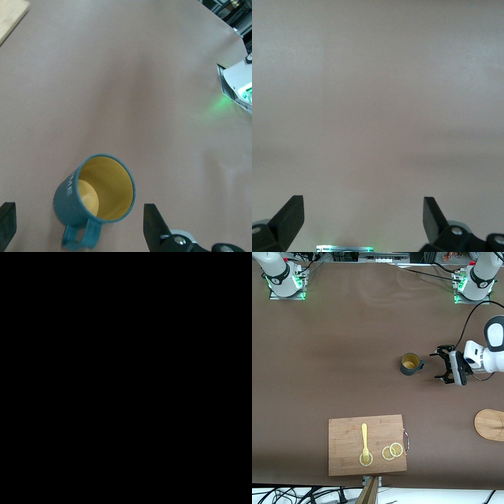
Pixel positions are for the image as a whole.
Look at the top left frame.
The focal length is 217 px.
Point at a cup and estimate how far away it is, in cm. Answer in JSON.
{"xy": [95, 199], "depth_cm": 33.8}
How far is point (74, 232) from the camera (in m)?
0.285
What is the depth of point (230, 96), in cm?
78.3
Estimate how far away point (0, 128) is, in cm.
33.4
